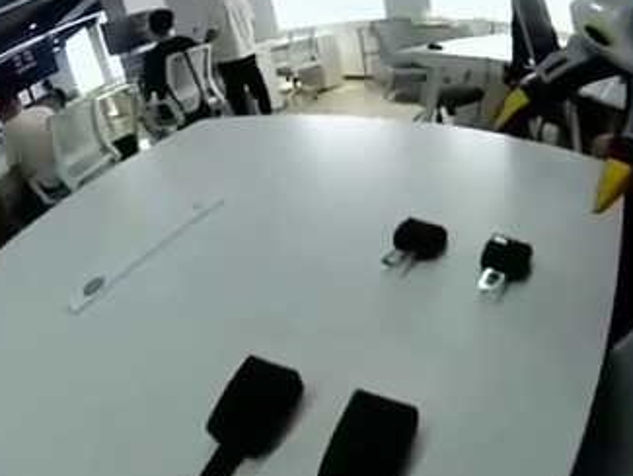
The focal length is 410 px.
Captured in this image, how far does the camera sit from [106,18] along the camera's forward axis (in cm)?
376.3

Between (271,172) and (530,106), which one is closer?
(530,106)

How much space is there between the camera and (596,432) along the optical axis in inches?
10.00

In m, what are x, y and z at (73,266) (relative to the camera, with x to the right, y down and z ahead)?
(-0.404, 0.025, 0.607)

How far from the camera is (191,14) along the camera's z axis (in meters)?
3.398

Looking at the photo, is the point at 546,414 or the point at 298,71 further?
the point at 298,71

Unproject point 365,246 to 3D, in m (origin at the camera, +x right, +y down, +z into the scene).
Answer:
(0.057, 0.010, 0.482)

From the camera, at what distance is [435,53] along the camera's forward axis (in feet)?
6.442

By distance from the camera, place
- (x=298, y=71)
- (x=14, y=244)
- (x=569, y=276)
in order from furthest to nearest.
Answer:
(x=298, y=71) → (x=14, y=244) → (x=569, y=276)

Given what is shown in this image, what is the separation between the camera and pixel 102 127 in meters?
2.377

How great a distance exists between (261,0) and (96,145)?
9.483 feet

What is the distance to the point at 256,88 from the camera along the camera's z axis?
354.2cm

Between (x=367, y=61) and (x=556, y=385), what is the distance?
4.596 metres

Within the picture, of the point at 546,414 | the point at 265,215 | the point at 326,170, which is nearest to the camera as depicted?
the point at 546,414

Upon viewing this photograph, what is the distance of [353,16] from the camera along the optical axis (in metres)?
4.154

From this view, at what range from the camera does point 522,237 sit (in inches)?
17.93

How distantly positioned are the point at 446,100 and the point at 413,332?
1992 millimetres

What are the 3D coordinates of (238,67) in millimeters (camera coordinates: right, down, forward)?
(-651, -1532, 3385)

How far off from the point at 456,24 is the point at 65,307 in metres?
3.683

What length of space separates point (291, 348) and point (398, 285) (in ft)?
0.421

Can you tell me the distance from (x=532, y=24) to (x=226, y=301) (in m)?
1.693

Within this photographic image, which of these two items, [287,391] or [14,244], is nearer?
[287,391]

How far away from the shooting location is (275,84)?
13.362ft
